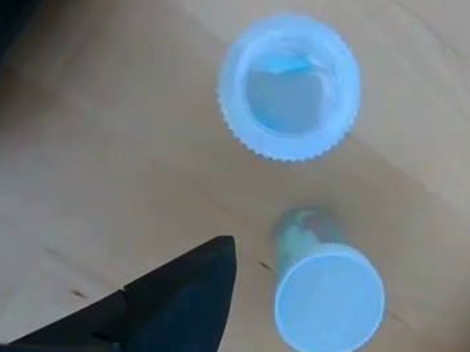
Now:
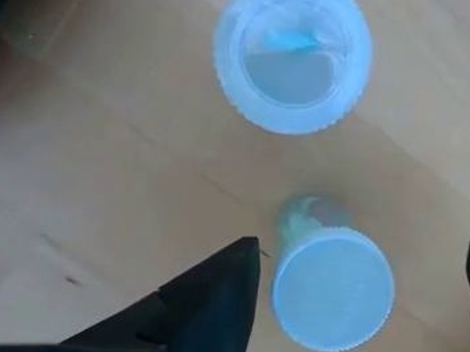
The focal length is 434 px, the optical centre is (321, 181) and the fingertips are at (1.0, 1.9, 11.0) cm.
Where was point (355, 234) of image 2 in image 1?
[349, 249]
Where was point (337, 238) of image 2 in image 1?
[332, 254]
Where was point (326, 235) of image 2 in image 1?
[323, 252]
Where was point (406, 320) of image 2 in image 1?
[397, 327]
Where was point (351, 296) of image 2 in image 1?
[345, 307]
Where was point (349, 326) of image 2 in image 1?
[344, 333]
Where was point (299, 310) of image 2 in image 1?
[299, 320]
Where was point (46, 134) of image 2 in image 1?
[53, 156]
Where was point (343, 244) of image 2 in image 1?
[338, 260]
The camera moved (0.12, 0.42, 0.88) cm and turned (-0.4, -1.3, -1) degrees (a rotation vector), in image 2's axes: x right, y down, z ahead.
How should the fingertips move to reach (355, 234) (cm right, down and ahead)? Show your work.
Match in image 1: (349, 249)
Lens distortion: small
Without the rotation = (349, 249) rotated by (0.4, 1.3, 1) degrees = (358, 247)
Shift in y = 247 - 234 = 13 px
Pixels from centre = 247 - 181 = 66 px
Depth = (focal length × move down - pixels from centre × move ahead) / shift = (434 × 0.42 - 66 × 0.88) / 13 = (182.28 - 58.08) / 13 = 124.2 / 13 = 9.6 cm
Right of the camera = (x - centre x) × depth / focal length = (355 - 321) × 9.6 / 434 = 0.8 cm
Down from the camera = (y - centre y) × depth / focal length = (234 - 181) × 9.6 / 434 = 1.2 cm
Offset = (right, down, depth) - fingertips = (0.8, 1.2, 9.6) - (1.0, 1.9, 11.0) = (-0.2, -0.7, -1.4) cm
If I closed now, would that point be between the fingertips? maybe
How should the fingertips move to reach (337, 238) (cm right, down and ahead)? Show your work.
Match in image 1: (332, 254)
Lens distortion: small
Without the rotation = (332, 254) rotated by (0.4, 1.3, 1) degrees = (341, 251)
Shift in y = 251 - 238 = 13 px
Pixels from centre = 251 - 181 = 70 px
Depth = (focal length × move down - pixels from centre × move ahead) / shift = (434 × 0.42 - 70 × 0.88) / 13 = (182.28 - 61.6) / 13 = 120.68 / 13 = 9.3 cm
Right of the camera = (x - centre x) × depth / focal length = (337 - 321) × 9.3 / 434 = 0.3 cm
Down from the camera = (y - centre y) × depth / focal length = (238 - 181) × 9.3 / 434 = 1.2 cm
Offset = (right, down, depth) - fingertips = (0.3, 1.2, 9.3) - (1.0, 1.9, 11.0) = (-0.7, -0.7, -1.7) cm
If I closed now, would that point be between the fingertips? maybe
